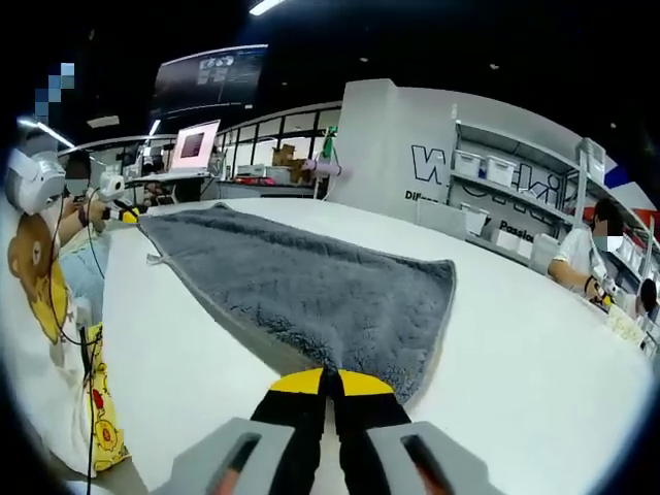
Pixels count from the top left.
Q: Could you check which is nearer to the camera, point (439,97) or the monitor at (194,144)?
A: The monitor at (194,144)
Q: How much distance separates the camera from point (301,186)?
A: 2.769 m
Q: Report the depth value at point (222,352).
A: 0.146 m
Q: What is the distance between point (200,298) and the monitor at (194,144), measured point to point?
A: 0.910 m
